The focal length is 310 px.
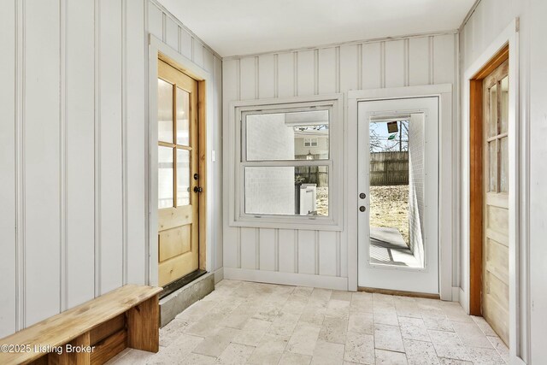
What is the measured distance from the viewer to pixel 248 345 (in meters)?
2.13

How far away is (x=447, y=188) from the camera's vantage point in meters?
2.93

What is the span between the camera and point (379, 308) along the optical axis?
9.10 feet

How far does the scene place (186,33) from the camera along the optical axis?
291 centimetres

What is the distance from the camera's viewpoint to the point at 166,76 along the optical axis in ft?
8.96

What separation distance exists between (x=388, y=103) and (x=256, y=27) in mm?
1463

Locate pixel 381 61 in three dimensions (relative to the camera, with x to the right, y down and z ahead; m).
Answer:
(1.08, -1.20, 3.11)

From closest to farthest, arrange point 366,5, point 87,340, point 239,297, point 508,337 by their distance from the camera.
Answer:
point 87,340, point 508,337, point 366,5, point 239,297

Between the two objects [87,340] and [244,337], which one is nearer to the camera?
[87,340]

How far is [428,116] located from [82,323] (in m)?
3.14

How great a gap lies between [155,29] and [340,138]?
1950 mm

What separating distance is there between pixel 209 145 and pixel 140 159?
1.05m

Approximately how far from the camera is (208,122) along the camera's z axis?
3.29 metres

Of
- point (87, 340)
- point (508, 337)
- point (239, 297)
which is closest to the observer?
point (87, 340)

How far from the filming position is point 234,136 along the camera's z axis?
356cm

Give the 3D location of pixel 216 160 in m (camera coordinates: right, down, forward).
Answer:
(-0.63, -0.25, 3.48)

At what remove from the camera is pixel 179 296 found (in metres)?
2.64

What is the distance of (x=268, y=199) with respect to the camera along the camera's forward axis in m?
3.51

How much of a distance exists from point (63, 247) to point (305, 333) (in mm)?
1693

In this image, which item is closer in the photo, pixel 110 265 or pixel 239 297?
pixel 110 265

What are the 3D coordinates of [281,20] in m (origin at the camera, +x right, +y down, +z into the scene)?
(0.07, -1.44, 2.77)

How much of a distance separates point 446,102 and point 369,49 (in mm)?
908

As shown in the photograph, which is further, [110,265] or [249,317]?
[249,317]
